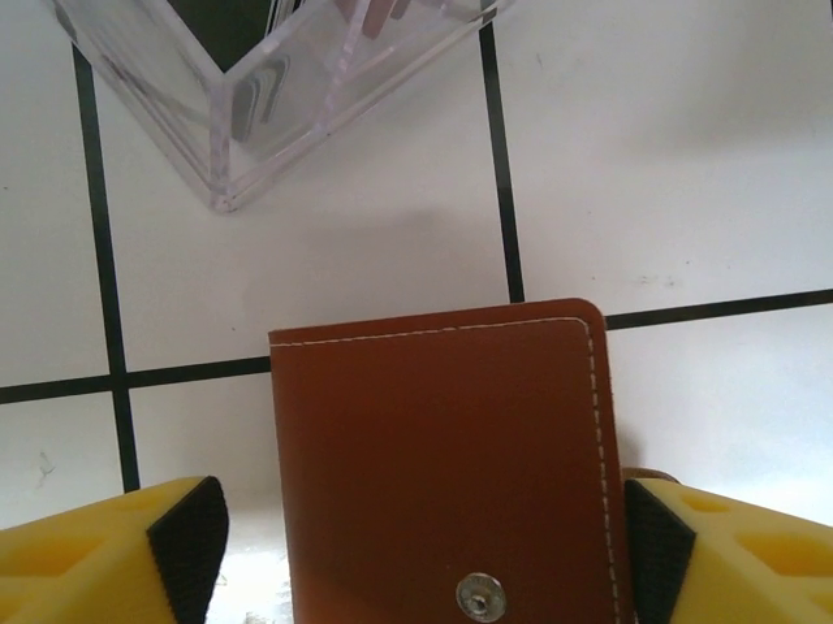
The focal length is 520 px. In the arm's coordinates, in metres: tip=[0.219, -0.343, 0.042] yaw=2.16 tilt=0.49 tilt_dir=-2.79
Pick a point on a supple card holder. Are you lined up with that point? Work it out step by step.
Supple card holder: at (449, 460)
Where the gripper would land: (421, 502)
Gap right in the picture ≈ 0.003 m
Gap up in the picture ≈ 0.010 m
Picture right, in the arm's axes = (cos(yaw), sin(yaw)) = (cos(2.16), sin(2.16)) = (-0.556, 0.831)
Picture up, in the arm's axes = (-sin(yaw), cos(yaw)) = (-0.831, -0.556)
Move = gap right * picture right + gap up * picture up = 0.003 * (-0.556, 0.831) + 0.010 * (-0.831, -0.556) = (-0.010, -0.003) m
Goal = tip + move = (0.219, -0.343) + (-0.010, -0.003) = (0.209, -0.346) m
Length of the move = sqrt((-0.010)^2 + (-0.003)^2) = 0.010 m
Lined up (within 0.02 m)? 0.010 < 0.02, so yes
